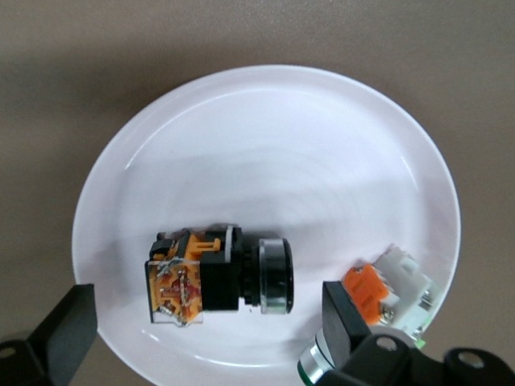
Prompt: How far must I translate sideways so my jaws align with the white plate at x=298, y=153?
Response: right: 4.2 centimetres

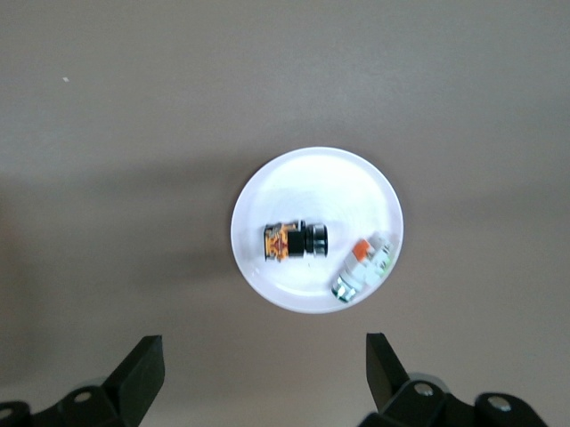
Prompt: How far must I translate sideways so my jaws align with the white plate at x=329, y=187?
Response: right: 5.9 centimetres

